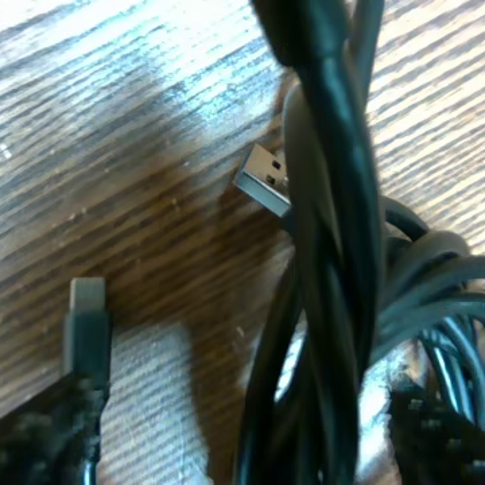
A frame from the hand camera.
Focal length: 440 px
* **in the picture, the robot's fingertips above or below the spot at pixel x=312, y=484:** above
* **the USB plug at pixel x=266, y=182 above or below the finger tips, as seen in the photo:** above
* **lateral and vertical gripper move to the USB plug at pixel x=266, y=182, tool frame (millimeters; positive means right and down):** [5, -40]
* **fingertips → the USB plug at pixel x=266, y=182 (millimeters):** 49
